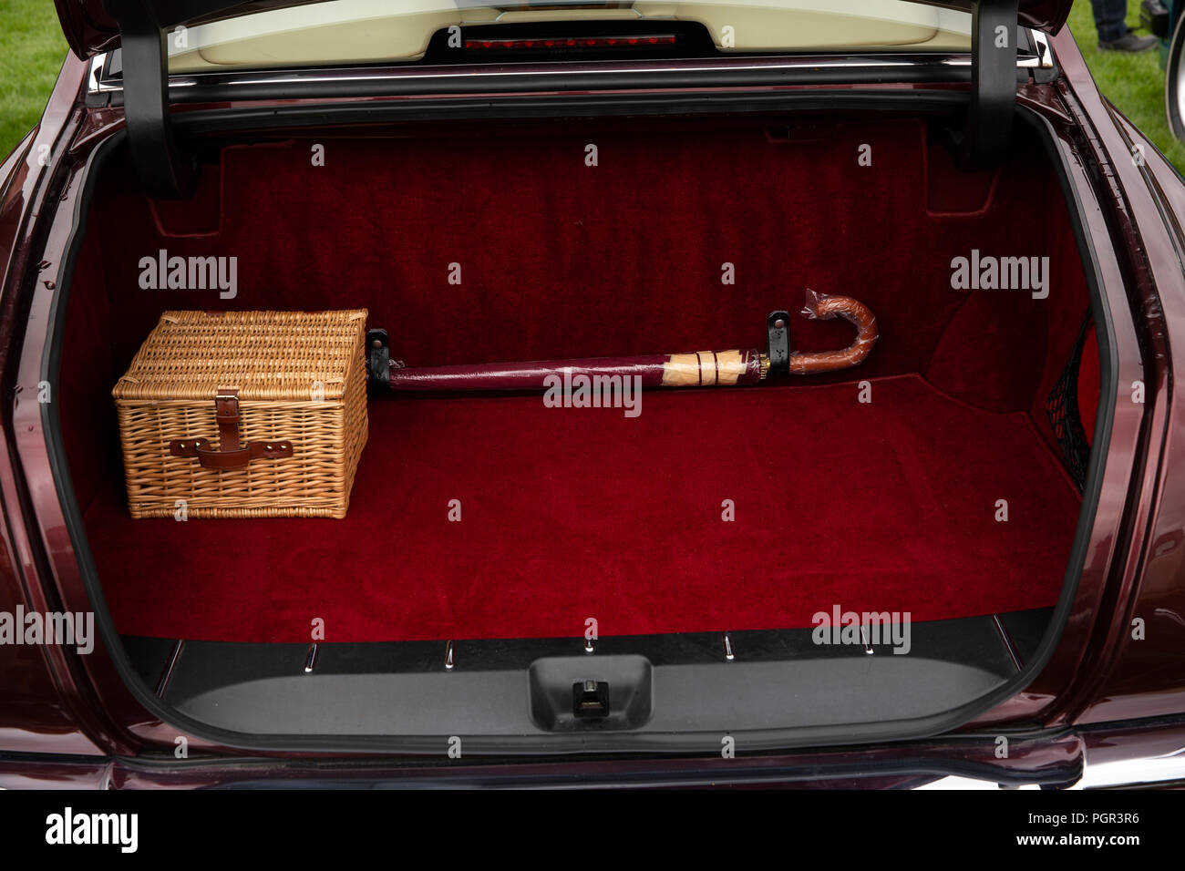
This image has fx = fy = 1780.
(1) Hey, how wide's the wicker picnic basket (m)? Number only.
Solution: 0.35
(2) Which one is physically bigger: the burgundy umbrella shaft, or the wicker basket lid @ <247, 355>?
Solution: burgundy umbrella shaft
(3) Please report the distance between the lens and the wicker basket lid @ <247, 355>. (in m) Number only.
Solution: 2.51
